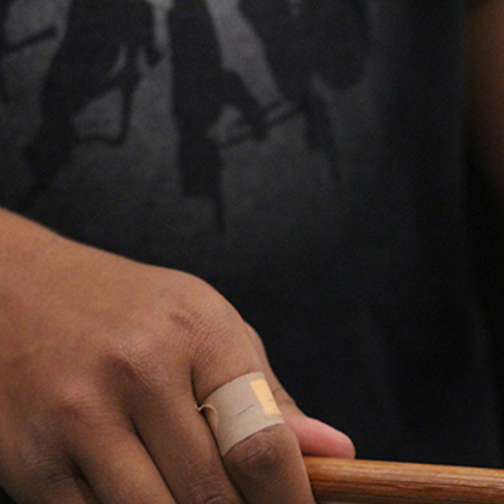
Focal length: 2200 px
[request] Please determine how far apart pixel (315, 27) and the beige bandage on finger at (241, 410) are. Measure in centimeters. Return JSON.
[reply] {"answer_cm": 28.9}
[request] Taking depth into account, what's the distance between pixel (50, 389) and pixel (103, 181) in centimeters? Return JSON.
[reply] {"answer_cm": 21.0}
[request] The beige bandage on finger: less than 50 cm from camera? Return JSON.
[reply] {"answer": false}
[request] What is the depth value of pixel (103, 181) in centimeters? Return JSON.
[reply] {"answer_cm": 94.0}
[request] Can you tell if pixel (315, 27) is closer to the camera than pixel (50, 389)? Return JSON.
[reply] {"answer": false}
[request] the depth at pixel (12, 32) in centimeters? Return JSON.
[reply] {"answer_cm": 91.5}
